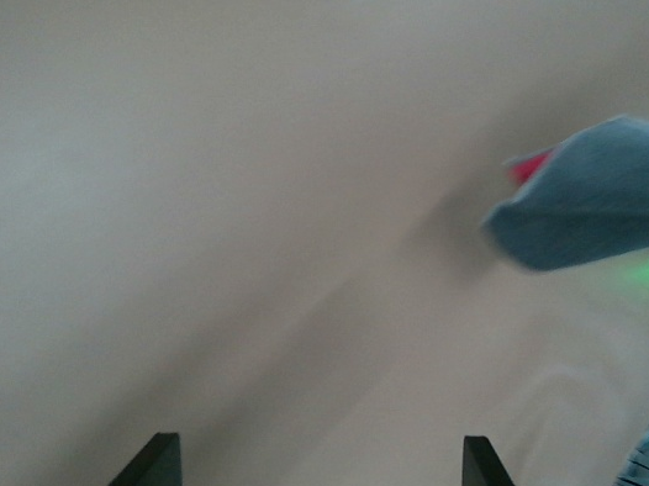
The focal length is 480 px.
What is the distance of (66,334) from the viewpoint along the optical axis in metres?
0.45

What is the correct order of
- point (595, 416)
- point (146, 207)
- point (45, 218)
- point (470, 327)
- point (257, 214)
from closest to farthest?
point (45, 218), point (146, 207), point (257, 214), point (470, 327), point (595, 416)

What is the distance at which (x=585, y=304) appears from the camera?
2.600 feet

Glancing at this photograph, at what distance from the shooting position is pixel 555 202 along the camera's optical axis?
0.49 m

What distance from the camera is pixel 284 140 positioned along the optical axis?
0.56 metres

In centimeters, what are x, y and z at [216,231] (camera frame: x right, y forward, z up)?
(-11.4, 51.8, 1.2)

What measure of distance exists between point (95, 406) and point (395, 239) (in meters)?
0.38

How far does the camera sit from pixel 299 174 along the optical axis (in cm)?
56.1

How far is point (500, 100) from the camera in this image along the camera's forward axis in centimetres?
70.7

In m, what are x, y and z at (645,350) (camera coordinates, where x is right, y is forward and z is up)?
(0.624, 0.877, -0.209)

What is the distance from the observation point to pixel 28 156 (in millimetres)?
446

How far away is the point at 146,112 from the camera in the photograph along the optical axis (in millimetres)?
490

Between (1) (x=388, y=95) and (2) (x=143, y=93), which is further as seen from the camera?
(1) (x=388, y=95)

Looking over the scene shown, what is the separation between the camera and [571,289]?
778 mm

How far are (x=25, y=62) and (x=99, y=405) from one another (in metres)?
0.32

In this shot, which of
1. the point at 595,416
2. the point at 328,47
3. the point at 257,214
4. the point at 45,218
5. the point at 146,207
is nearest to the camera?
the point at 45,218

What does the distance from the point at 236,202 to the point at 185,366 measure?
18.1cm

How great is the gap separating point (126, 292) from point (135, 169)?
0.399ft

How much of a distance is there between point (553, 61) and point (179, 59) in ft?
1.93

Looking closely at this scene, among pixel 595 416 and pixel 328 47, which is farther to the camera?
pixel 595 416

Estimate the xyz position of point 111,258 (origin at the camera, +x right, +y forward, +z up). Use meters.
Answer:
(-0.205, 0.473, -0.015)

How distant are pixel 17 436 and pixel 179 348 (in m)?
0.15

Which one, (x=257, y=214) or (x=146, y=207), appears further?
(x=257, y=214)
